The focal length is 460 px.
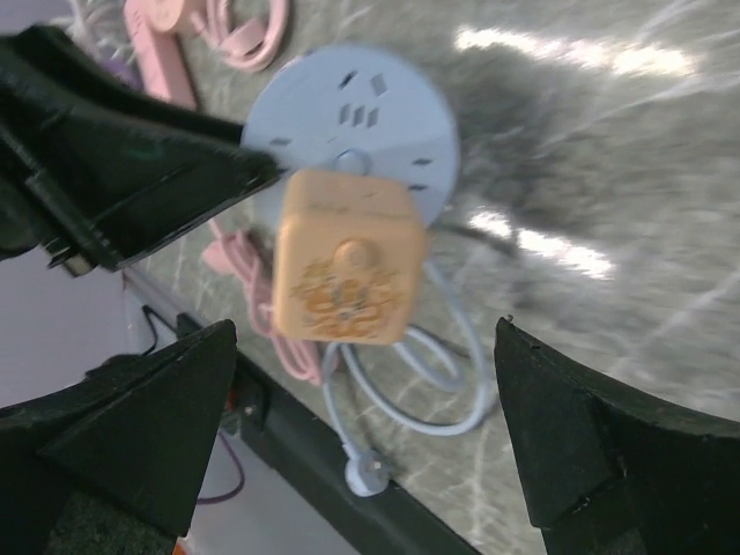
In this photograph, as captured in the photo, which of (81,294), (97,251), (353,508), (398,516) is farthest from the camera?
(81,294)

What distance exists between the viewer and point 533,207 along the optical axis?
26.5cm

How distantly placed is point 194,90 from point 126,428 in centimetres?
47.1

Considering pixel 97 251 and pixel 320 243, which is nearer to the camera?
pixel 320 243

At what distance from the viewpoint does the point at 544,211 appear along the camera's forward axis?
0.262m

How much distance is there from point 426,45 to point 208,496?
0.707 metres

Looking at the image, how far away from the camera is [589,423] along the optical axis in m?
0.079

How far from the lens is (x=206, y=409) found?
12.5 cm

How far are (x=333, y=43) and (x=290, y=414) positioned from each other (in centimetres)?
36.6

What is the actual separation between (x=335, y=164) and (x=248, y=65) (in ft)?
0.754

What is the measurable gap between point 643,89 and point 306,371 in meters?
0.328

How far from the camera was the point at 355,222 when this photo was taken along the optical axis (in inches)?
6.50

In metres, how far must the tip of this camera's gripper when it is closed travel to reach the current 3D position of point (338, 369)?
0.287

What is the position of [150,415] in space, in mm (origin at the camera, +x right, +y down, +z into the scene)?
(-49, 30, 97)

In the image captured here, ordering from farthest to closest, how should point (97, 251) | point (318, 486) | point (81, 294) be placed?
point (81, 294) → point (318, 486) → point (97, 251)

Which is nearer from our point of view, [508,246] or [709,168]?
[709,168]

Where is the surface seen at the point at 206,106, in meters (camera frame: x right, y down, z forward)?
(-0.179, -0.175, 0.469)

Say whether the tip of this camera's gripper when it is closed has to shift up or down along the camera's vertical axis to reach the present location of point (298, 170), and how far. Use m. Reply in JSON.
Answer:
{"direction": "up", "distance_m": 0.067}

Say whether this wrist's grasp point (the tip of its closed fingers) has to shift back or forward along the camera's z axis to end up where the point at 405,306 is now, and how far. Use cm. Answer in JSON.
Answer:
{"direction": "forward", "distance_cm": 3.2}

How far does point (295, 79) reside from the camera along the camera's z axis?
0.638ft

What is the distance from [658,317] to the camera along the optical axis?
0.235 metres

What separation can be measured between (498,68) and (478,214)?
0.086 meters

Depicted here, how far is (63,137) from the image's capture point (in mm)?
176

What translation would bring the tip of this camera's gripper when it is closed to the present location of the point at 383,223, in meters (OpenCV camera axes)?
(0.007, -0.037, 0.018)

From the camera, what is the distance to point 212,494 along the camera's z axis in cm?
69.2

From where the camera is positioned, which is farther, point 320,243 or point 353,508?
point 353,508

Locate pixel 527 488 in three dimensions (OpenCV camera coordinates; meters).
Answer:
(0.038, 0.054, 0.114)
